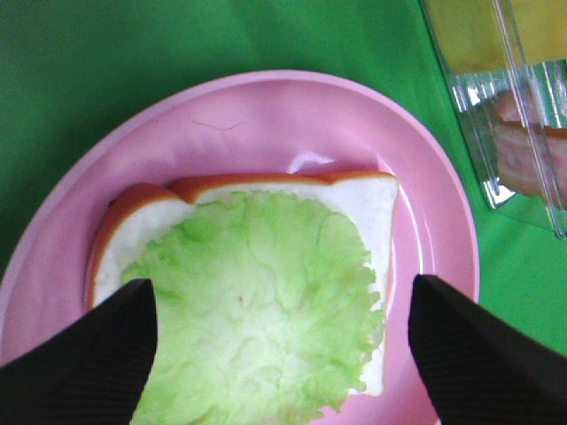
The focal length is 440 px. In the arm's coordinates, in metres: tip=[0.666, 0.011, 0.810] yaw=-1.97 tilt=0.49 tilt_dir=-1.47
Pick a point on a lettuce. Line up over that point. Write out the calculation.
Lettuce: pixel (262, 278)
Spot straight below the gripper: (223, 260)
Offset right in the picture ~ 0.016 m
Offset up in the picture ~ -0.009 m
Picture right, in the arm's axes = (cos(yaw), sin(yaw)) = (cos(-1.97), sin(-1.97)) = (-0.389, -0.921)
Picture up, in the arm's axes = (-sin(yaw), cos(yaw)) = (0.921, -0.389)
Move = offset right * picture right + offset up * picture up = 0.016 * (-0.389, -0.921) + (-0.009) * (0.921, -0.389) = (-0.015, -0.011) m
Target = tip + move = (0.666, 0.011) + (-0.015, -0.011) = (0.651, 0.000) m
Distance to move = sqrt((-0.015)**2 + (-0.011)**2) = 0.019 m
Lined up before moving (within 0.02 m)? 0.019 < 0.02, so yes
